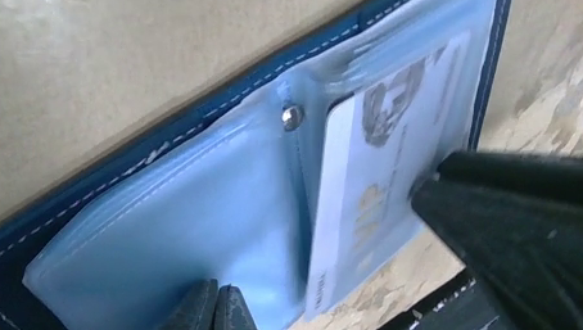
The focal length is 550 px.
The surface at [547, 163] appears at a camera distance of 17 cm.
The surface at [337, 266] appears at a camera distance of 18 cm.
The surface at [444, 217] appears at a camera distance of 17 cm.
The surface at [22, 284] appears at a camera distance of 11 cm.
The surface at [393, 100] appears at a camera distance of 16 cm.
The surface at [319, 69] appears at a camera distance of 13 cm.
